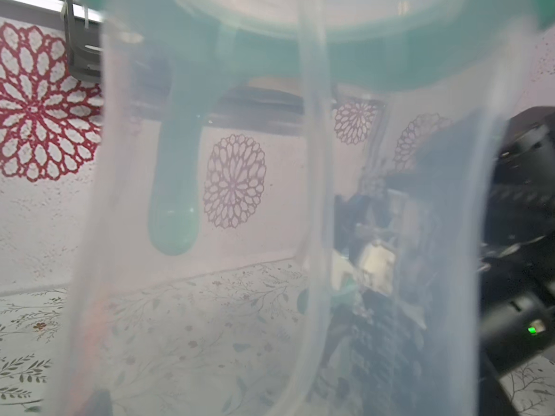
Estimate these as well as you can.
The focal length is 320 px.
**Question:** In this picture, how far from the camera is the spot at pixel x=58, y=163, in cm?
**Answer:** Depth: 47.3 cm.

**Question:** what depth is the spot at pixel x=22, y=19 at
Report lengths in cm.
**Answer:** Its depth is about 40.3 cm.

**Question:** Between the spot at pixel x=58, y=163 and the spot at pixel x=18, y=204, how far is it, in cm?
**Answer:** The distance is about 8.7 cm.

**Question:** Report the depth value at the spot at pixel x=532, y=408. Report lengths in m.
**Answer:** About 0.527 m.

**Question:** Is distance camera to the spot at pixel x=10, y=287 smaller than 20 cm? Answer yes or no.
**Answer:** no

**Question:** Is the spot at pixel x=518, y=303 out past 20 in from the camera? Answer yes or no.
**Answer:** no

